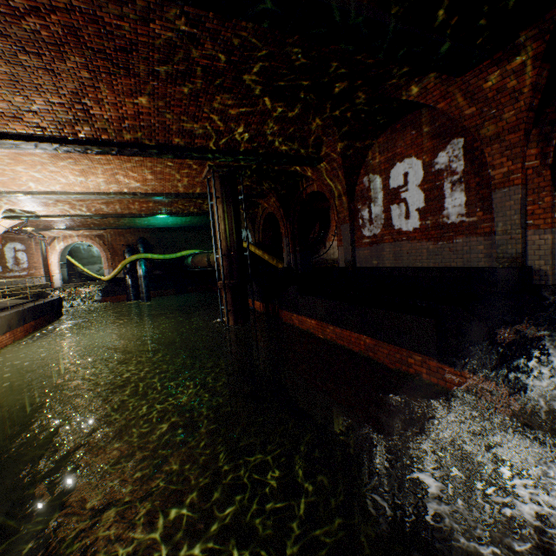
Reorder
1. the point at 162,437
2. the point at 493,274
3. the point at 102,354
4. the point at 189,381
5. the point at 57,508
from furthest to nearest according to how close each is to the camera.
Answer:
the point at 102,354 > the point at 189,381 > the point at 162,437 > the point at 57,508 > the point at 493,274

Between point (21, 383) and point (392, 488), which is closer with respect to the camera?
point (392, 488)

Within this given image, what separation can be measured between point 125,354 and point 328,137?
20.8 m

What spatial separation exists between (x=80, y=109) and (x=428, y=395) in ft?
28.1

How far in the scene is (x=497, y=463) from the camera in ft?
13.6

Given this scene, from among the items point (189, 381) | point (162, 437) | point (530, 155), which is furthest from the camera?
point (189, 381)

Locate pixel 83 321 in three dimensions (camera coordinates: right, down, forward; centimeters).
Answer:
(-1514, 342, 2167)

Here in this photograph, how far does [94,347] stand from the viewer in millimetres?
21562

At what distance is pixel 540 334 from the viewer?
12.4 feet

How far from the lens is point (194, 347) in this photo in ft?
69.8

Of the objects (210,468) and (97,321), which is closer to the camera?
(210,468)

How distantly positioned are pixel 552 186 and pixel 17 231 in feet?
79.8

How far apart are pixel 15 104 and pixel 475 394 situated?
380 inches

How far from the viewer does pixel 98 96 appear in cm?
546

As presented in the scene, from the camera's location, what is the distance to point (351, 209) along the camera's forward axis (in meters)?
9.73

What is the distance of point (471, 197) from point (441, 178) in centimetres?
91

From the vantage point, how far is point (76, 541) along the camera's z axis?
6.80m

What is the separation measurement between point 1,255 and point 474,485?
29.8 m

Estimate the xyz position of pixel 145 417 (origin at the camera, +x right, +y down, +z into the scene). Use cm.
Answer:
(-580, 610, 1217)

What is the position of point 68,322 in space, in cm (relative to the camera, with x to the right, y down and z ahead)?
(-1597, 340, 2116)

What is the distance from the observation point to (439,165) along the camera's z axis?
22.2ft

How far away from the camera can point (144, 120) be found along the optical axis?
6.28 m

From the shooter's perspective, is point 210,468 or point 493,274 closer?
point 493,274
